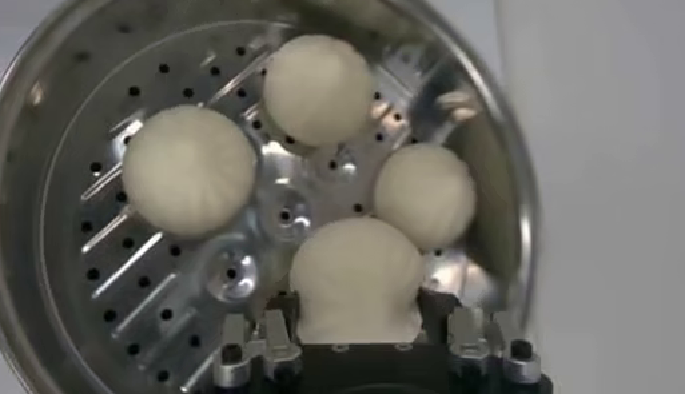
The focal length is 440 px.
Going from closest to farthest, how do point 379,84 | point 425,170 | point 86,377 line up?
point 86,377
point 425,170
point 379,84

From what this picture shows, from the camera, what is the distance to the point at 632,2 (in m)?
0.441

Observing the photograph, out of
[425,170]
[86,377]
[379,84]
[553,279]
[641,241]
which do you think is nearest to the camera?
[86,377]

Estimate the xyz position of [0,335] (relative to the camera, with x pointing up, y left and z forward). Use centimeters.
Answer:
(-5.3, 13.1, 16.8)

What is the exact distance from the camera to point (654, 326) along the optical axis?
1.321ft

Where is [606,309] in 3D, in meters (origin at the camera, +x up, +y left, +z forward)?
(-0.114, -0.270, 0.448)

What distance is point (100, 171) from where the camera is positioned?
26.1 centimetres

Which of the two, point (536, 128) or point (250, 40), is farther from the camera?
point (536, 128)

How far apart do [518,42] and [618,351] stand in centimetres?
38.1

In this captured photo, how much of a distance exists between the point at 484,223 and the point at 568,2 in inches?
14.26

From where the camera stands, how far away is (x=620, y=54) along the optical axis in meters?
0.449

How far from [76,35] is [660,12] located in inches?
19.08

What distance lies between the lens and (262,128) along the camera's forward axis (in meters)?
0.300

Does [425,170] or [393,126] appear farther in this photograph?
[393,126]

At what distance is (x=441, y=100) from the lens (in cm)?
31.7

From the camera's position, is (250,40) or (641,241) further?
(641,241)

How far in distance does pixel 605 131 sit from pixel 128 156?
44.9 centimetres

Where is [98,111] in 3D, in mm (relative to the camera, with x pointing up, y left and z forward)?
(51, 147, 266)

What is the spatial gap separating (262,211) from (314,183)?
4.1cm

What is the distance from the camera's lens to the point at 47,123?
23.2 centimetres

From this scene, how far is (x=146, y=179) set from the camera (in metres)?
0.233

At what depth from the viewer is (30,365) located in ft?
0.561

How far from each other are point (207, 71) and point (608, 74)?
1.327 ft
